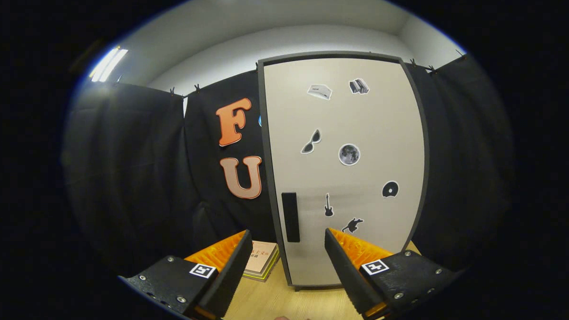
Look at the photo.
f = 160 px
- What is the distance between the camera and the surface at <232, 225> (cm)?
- Maybe 91.8 cm.
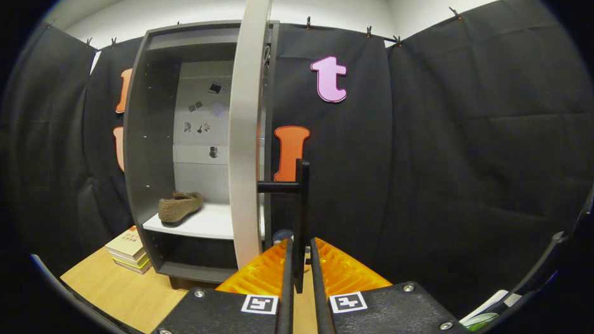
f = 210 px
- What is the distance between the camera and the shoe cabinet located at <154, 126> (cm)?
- Maybe 52.0 cm.
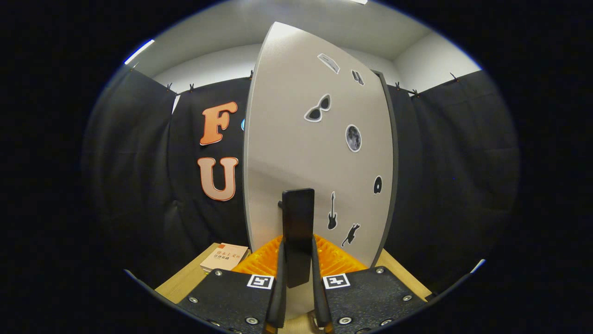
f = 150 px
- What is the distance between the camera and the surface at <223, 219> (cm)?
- Maybe 75.6 cm.
